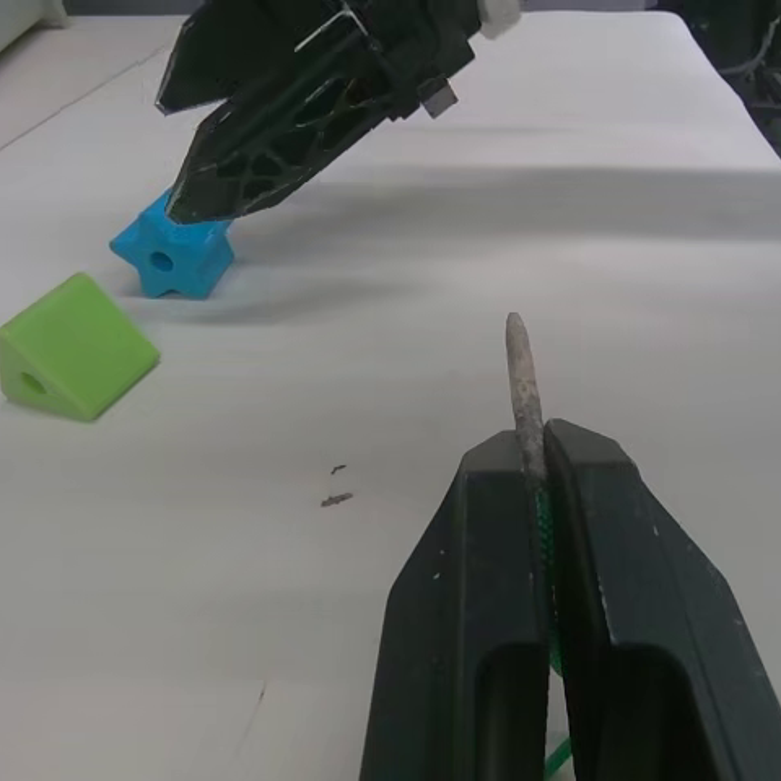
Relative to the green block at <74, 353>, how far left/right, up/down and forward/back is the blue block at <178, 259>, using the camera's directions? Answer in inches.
Right 0.5 in / up 1.3 in / forward 1.4 in
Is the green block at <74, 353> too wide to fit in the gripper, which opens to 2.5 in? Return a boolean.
False
